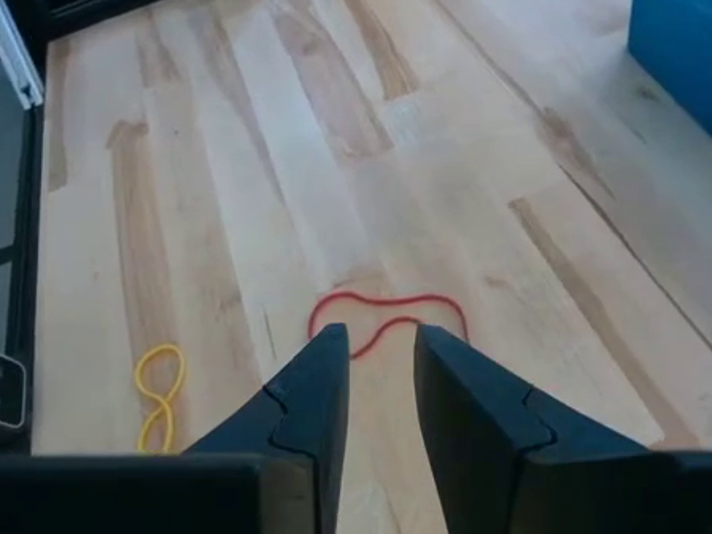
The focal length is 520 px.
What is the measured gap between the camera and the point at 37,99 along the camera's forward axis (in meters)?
0.480

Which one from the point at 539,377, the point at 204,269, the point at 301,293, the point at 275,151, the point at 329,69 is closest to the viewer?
the point at 539,377

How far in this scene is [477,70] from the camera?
0.401 meters

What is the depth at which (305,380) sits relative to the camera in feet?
0.256

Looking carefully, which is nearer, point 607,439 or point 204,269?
point 607,439

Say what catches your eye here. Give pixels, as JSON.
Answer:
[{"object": "yellow band", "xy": [161, 386]}, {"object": "red band", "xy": [390, 317]}]

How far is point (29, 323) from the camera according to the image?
339mm

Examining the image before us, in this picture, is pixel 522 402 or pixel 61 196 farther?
pixel 61 196

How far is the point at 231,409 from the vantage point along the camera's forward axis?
286 mm

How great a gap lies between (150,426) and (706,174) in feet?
1.181

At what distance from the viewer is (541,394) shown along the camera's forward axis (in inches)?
3.00

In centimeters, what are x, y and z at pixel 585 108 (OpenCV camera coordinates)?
(15.9, -10.9, 36.1)

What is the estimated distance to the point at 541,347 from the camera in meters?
0.276

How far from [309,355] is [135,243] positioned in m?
0.315

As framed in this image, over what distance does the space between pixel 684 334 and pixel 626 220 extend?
7.5 centimetres

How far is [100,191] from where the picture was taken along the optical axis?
39.9cm

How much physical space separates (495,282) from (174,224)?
8.80 inches

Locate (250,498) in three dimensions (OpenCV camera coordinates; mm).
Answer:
(-7, 15, 34)
